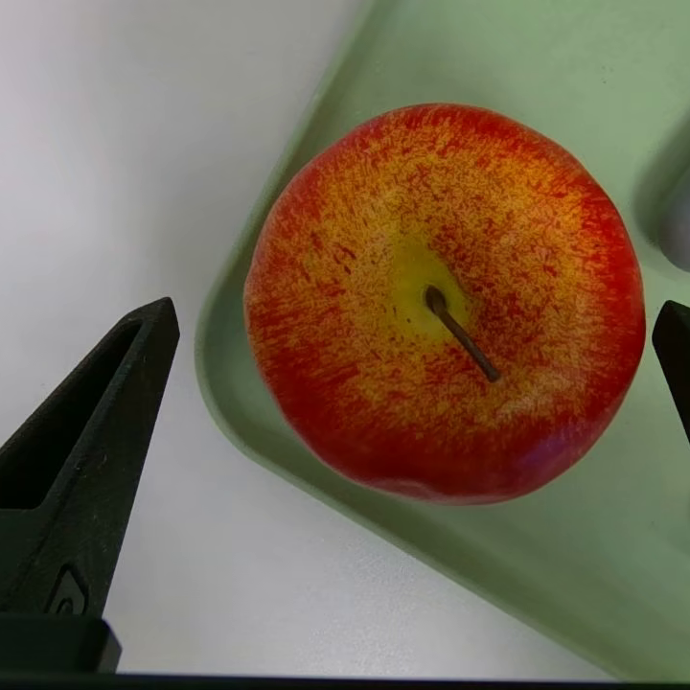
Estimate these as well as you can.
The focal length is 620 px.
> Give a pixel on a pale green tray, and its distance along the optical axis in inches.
<604, 576>, 6.9 inches
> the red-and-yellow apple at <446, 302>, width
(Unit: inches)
2.7 inches.
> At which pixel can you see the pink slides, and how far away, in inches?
Not in the image.
